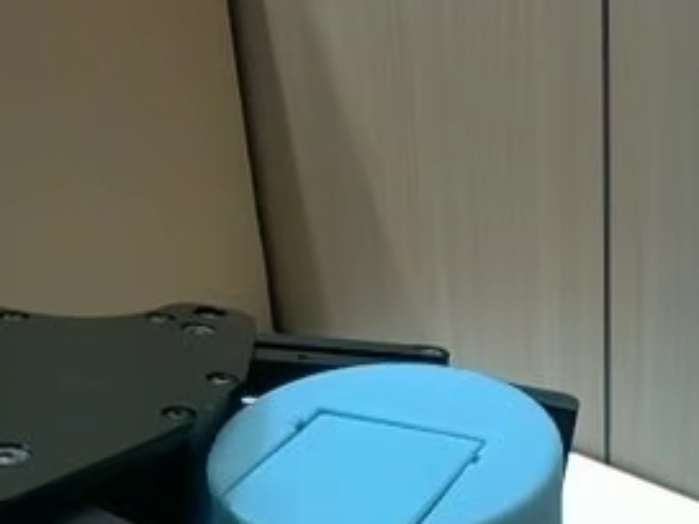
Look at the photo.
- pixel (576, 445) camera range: 697 mm
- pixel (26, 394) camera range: 138 mm
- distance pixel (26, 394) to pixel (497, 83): 571 mm
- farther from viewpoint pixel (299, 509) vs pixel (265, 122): pixel (265, 122)
